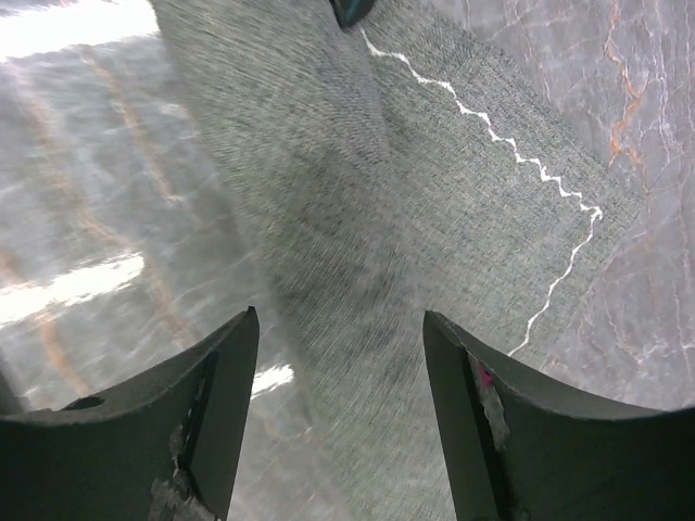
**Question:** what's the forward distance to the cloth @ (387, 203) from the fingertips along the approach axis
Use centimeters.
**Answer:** 6 cm

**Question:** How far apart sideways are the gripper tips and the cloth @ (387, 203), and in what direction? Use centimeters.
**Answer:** Right: 2 cm

